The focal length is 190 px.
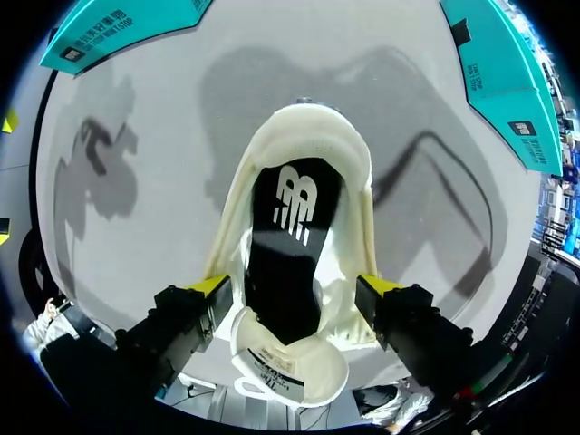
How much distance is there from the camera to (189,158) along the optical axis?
0.572 ft

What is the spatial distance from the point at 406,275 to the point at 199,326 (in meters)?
0.25

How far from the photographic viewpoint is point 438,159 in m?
0.18

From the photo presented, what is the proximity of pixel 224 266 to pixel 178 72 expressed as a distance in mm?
217

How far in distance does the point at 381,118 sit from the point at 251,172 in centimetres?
15.5

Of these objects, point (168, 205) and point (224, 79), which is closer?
point (224, 79)

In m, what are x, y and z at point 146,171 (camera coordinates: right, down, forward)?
(-0.169, -0.044, 0.173)

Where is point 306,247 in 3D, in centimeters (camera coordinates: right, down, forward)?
(1.2, 3.0, 15.0)

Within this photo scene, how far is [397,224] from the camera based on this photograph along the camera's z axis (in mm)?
198

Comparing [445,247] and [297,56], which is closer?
[297,56]

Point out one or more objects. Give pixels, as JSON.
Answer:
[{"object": "black insole", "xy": [294, 208]}]

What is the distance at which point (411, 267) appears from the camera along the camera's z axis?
0.21 meters

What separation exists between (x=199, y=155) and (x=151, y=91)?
118mm

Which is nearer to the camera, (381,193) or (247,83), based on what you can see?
(247,83)

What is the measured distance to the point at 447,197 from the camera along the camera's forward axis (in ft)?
0.64

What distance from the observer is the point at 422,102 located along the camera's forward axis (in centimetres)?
16.8

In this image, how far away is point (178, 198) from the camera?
182 mm

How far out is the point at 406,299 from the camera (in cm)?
6.7
